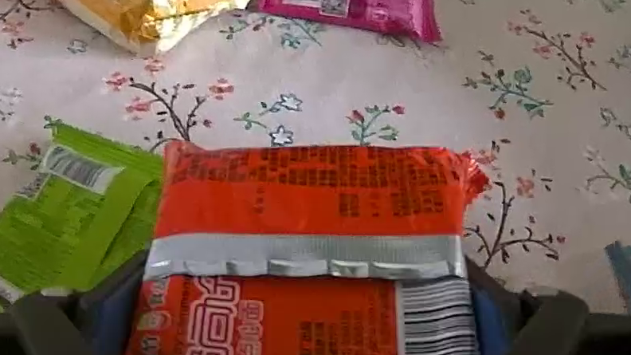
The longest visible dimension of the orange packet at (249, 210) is 6.9 centimeters.
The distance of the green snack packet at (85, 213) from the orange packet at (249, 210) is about 8.6 centimeters.
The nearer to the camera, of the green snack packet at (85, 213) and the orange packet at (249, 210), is the orange packet.
